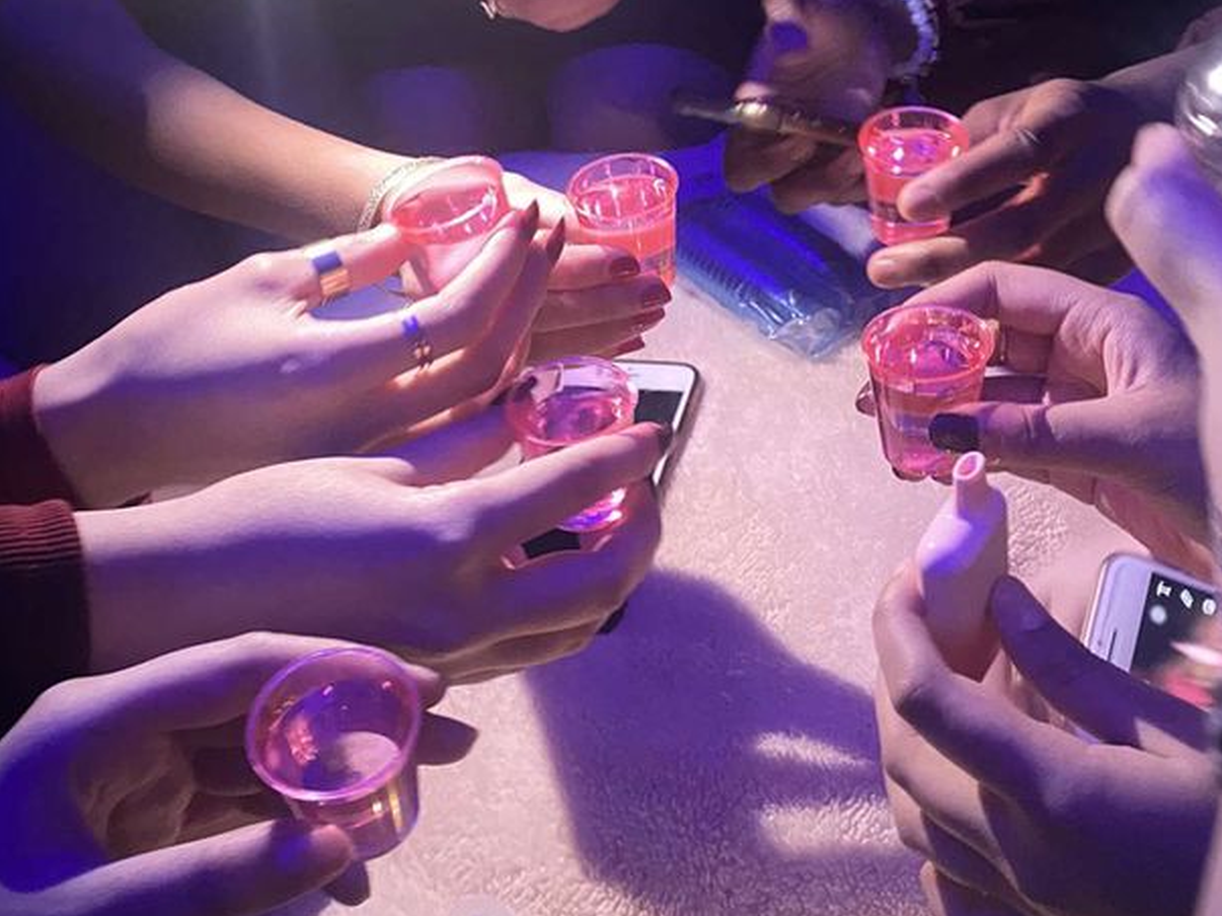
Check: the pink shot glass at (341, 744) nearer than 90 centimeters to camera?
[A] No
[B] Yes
B
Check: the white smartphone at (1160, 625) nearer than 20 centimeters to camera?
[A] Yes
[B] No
B
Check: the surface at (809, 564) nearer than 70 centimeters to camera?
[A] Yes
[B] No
A
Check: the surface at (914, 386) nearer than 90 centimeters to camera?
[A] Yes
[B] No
A
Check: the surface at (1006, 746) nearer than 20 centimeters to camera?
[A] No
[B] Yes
A
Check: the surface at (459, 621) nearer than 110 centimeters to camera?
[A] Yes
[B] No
A
